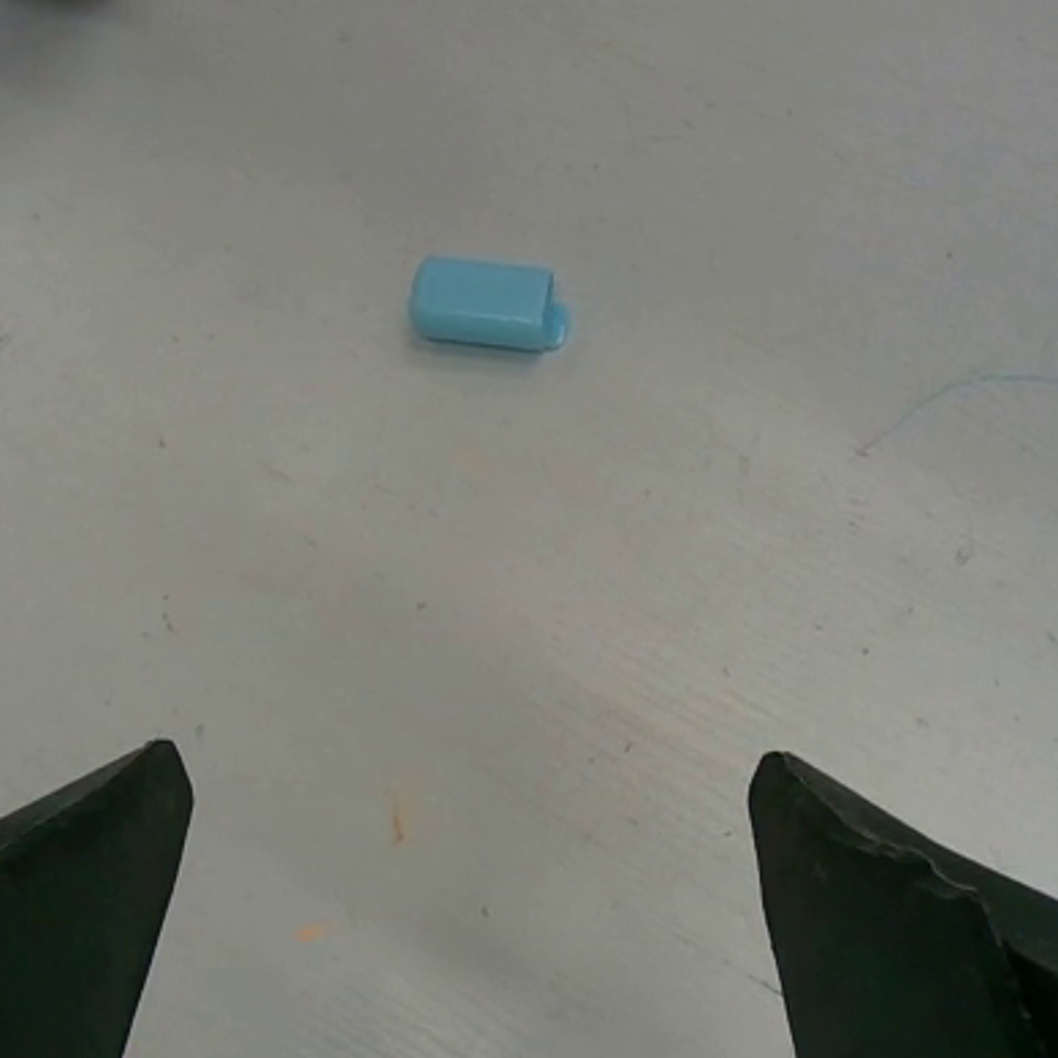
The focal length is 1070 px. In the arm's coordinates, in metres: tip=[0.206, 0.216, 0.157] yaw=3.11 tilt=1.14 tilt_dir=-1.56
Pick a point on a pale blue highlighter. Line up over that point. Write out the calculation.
Pale blue highlighter: at (470, 302)
Spot straight below the gripper: (545, 852)
Offset right in the image ≈ -0.019 m
Offset up in the image ≈ 0.152 m
Image right, in the arm's axes = (cos(yaw), sin(yaw)) = (cos(3.11), sin(3.11)) = (-1.000, 0.032)
Image up, in the arm's axes = (-sin(yaw), cos(yaw)) = (-0.032, -1.000)
Move = offset right · image right + offset up · image up = -0.019 · (-1.000, 0.032) + 0.152 · (-0.032, -1.000) = (0.014, -0.153) m
Goal = tip + move = (0.206, 0.216) + (0.014, -0.153) = (0.220, 0.063) m
Distance to move = √(0.014² + (-0.153)²) = 0.154 m
Lined up already (within 0.02 m)? 0.154 ≥ 0.02, so no
